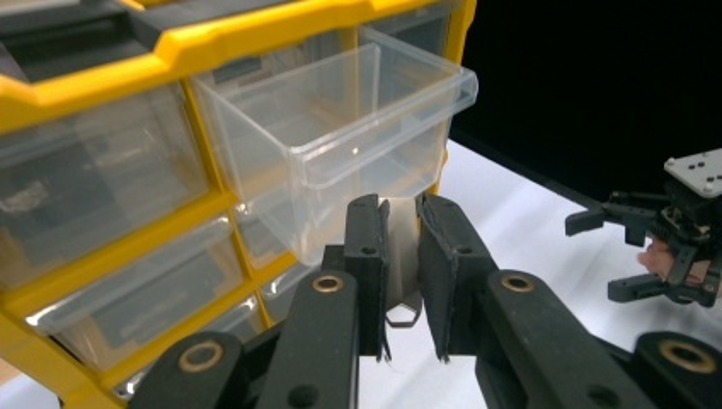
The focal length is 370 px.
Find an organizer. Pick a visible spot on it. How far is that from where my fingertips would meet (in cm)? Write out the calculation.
Where the fingertips would meet: pixel (392, 229), depth ≈ 11.4 cm
Organizer: pixel (314, 118), depth ≈ 23.3 cm
Forward = object depth - fingertip depth = 23.3 - 11.4 = 11.9 cm
Right of the fingertips ≈ -3.9 cm
Down from the fingertips ≈ -6.2 cm
Straight-line distance = sqrt(forward^2 + right^2 + down^2) = sqrt(11.9^2 + (-3.9)^2 + (-6.2)^2) = 14.0 cm
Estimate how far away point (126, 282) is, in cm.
21.8
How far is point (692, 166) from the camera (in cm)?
32.5
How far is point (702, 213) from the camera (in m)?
0.31
